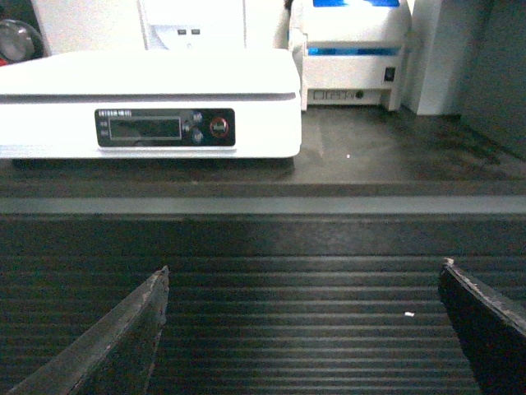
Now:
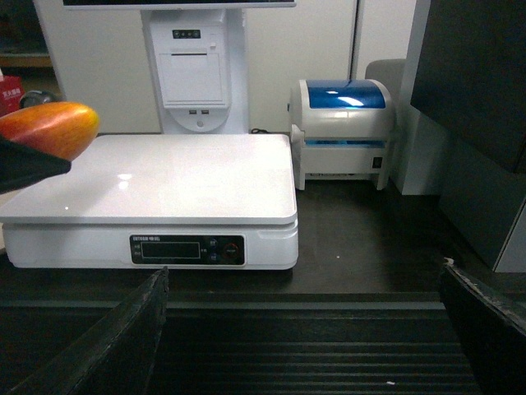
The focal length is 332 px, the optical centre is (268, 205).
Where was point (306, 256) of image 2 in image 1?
[310, 156]
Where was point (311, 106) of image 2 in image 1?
[315, 5]
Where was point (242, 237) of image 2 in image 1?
[232, 110]
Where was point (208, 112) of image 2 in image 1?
[199, 32]
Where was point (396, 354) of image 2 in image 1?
[417, 270]
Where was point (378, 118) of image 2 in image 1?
[391, 18]
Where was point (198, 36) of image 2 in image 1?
out of view
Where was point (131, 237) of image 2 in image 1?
[97, 112]
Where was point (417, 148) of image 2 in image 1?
[436, 53]
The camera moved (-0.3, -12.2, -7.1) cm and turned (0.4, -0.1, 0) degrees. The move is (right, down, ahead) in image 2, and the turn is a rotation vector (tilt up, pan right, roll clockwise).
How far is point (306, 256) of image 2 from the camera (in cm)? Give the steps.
In image 1: (310, 156)
Lens distortion: small
With the camera's turn undone = (310, 156) rotated by (-0.4, 0.1, 0) degrees = (311, 158)
Parallax in y = 158 - 256 = -98 px
Pixels from centre = 158 - 205 = -47 px
Depth = (focal length * move down - pixels from centre * move ahead) / parallax = (332 * (-12.2) - (-47) * (-7.1)) / (-98) = (-4050.4 - 333.7) / (-98) = -4384.1 / (-98) = 44.7 cm
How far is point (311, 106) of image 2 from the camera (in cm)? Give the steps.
In image 1: (315, 5)
Lens distortion: small
With the camera's turn undone = (315, 5) rotated by (-0.4, 0.1, 0) degrees = (315, 8)
Parallax in y = 8 - 106 = -98 px
Pixels from centre = 8 - 205 = -197 px
Depth = (focal length * move down - pixels from centre * move ahead) / parallax = (332 * (-12.2) - (-197) * (-7.1)) / (-98) = (-4050.4 - 1398.7) / (-98) = -5449.1 / (-98) = 55.6 cm
